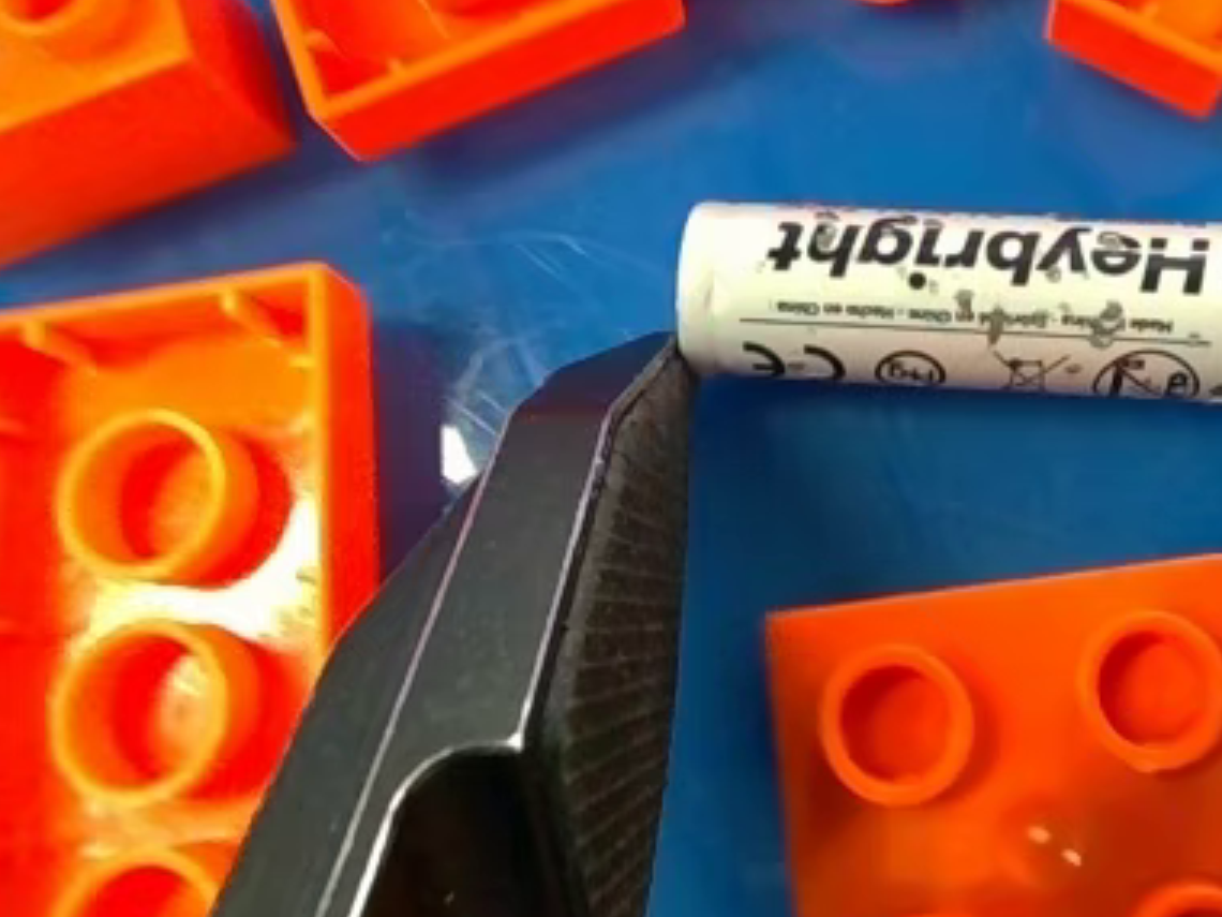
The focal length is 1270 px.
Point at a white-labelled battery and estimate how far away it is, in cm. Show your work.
Position in the image: (1001, 304)
Edges: (998, 386), (1005, 216)
Size in the image = √((1005 - 998)² + (386 - 216)²) = 170 px
True size ≈ 1.4 cm
Distance = focal length · true size / size in the image = 1270 · 1.4 / 170 = 10.5 cm
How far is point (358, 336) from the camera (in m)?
0.105
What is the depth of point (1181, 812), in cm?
8.6
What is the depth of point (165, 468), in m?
0.099
